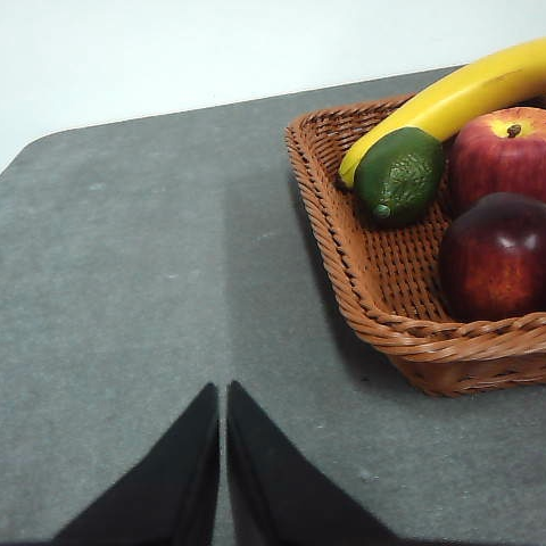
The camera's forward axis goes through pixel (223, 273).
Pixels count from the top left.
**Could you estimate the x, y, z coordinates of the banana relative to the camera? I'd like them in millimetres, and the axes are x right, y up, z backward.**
210, 141, -361

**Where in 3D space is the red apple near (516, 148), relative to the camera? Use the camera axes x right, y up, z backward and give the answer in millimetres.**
169, 72, -299

